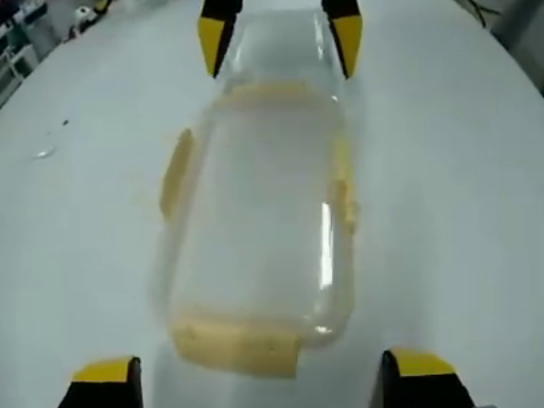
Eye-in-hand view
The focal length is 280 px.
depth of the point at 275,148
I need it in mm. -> 190 mm.
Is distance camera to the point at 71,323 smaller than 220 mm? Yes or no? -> Yes.
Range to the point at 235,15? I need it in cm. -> 17.6 cm.
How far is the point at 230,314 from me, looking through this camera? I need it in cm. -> 13.6 cm.
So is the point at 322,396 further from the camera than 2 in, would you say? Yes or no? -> Yes.
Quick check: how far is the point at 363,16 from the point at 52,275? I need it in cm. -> 44.2 cm.
